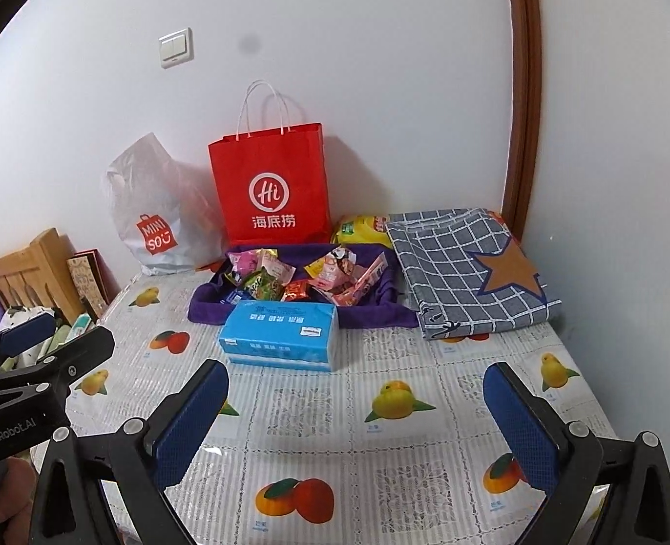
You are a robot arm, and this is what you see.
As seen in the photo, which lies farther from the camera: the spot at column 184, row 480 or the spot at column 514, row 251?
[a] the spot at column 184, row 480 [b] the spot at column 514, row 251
[b] the spot at column 514, row 251
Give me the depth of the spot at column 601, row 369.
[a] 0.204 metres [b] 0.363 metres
[b] 0.363 metres
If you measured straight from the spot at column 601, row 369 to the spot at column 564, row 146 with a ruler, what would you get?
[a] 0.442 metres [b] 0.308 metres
[a] 0.442 metres
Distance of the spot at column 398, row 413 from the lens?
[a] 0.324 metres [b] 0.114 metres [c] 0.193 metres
[a] 0.324 metres
